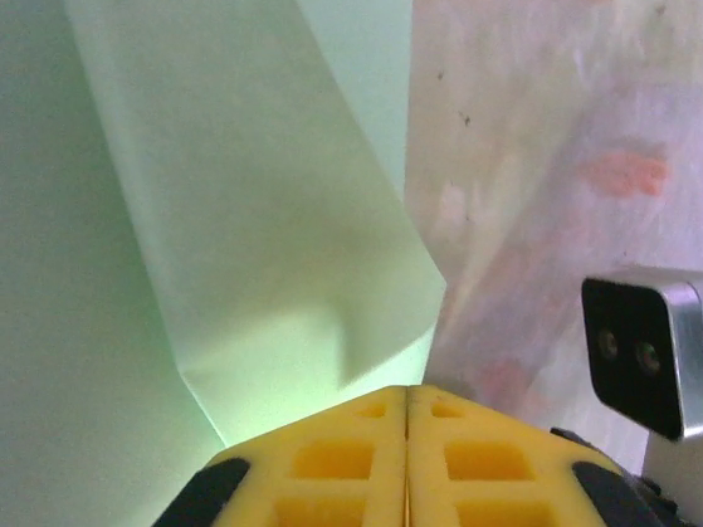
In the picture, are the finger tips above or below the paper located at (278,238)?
below
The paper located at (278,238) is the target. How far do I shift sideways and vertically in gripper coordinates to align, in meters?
left 0.023m / up 0.028m
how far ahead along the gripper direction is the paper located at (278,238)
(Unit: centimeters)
0.5cm
